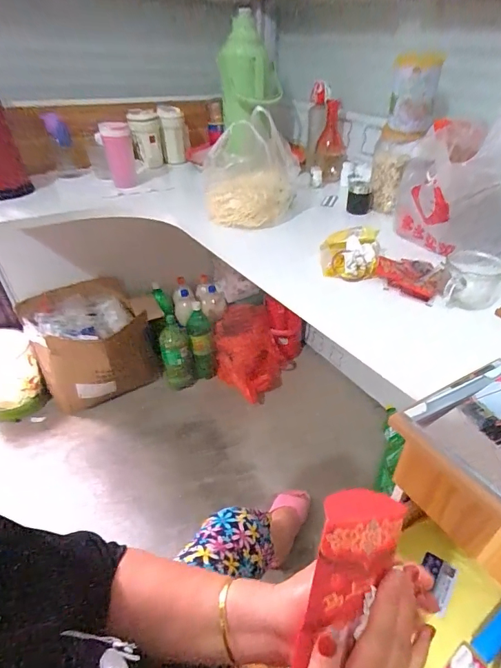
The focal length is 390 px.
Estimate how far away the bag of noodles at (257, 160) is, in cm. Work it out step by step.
Edges: (257, 105), (257, 229)
Physical size ≈ 28.2 cm
Size in the image = 229 - 105 = 124 px
Distance from the camera = focal length × physical size / size in the image = 390 × 28.2 / 124 = 88.7 cm
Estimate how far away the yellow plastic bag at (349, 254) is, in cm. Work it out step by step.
Edges: (320, 254), (379, 254)
Physical size ≈ 11.4 cm
Size in the image = 379 - 320 = 59 px
Distance from the camera = focal length × physical size / size in the image = 390 × 11.4 / 59 = 75.4 cm
